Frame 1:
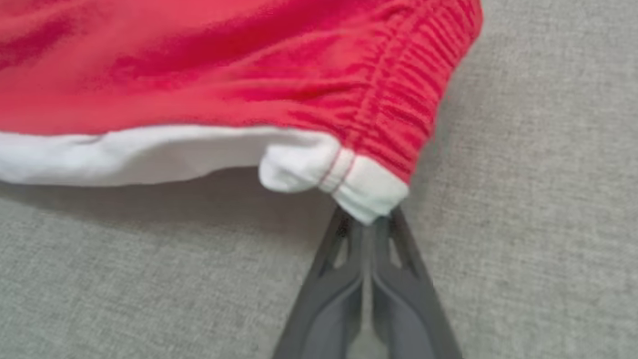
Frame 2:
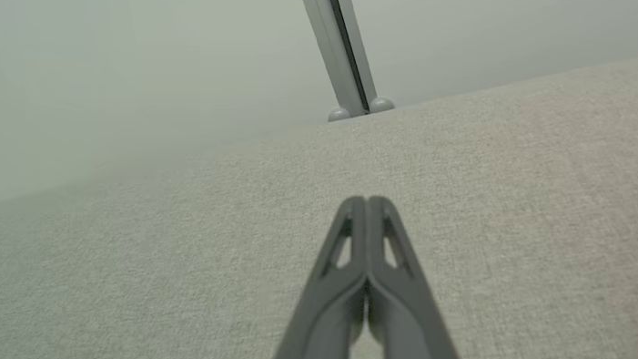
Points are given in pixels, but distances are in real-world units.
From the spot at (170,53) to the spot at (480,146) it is 54.8 cm.
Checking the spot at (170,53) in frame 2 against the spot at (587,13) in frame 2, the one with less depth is the spot at (587,13) in frame 2.
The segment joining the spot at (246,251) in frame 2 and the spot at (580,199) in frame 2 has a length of 19.8 cm.
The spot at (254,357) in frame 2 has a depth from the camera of 21.7 cm.
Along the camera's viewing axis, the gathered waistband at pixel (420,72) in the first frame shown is 10.8 cm out.
